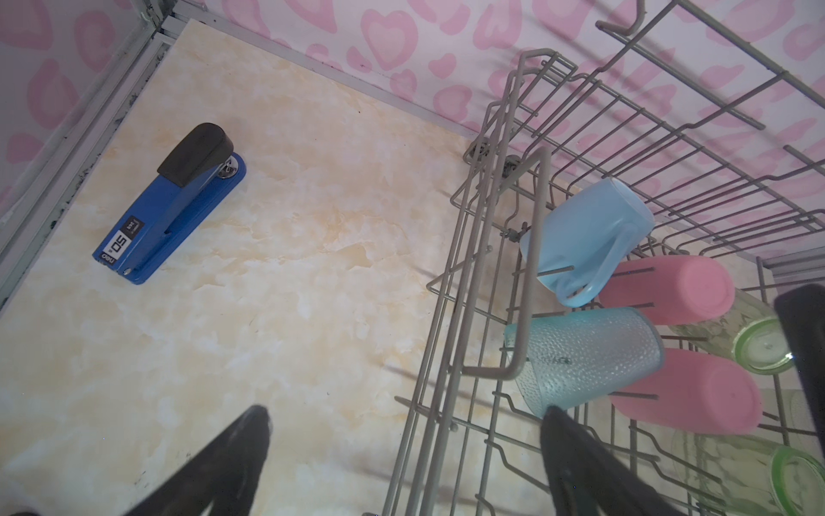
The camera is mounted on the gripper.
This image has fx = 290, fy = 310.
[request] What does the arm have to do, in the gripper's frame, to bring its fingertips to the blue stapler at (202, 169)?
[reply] 17.8 centimeters left; 3.8 centimeters up; 20.9 centimeters forward
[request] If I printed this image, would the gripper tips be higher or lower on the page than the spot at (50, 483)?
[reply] higher
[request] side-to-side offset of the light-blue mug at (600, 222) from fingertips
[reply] 19.0 centimeters right
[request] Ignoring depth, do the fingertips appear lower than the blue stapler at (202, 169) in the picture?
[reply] yes
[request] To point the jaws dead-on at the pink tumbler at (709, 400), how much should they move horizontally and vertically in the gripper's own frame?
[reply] 27.0 centimeters right; 12.7 centimeters down
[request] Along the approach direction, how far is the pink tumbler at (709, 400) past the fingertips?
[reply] 10.7 centimeters
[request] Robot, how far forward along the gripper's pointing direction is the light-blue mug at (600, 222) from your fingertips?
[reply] 19.1 centimeters
